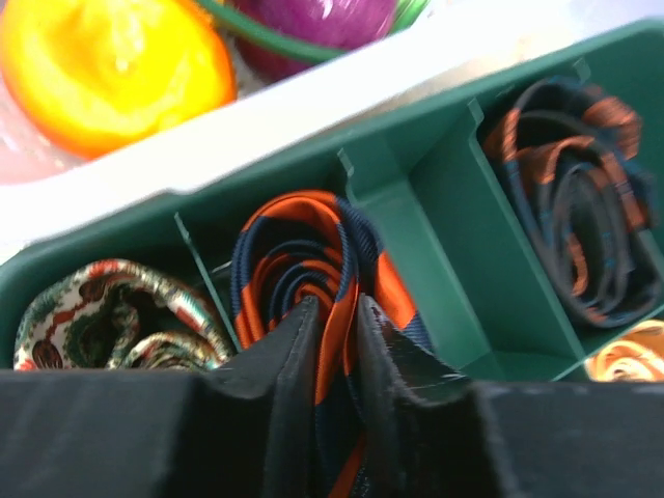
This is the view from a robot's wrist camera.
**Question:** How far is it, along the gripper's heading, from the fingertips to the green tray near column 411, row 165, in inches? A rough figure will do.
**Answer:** 3in.

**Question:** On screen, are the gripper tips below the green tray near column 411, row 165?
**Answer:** Yes.

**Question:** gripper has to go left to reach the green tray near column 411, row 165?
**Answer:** No.

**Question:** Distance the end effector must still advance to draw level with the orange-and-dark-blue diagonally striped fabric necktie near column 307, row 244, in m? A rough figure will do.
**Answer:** 0.02m.

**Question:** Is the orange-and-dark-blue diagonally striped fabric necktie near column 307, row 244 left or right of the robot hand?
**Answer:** Left.

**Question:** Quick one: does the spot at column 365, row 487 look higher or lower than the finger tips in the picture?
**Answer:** Lower.

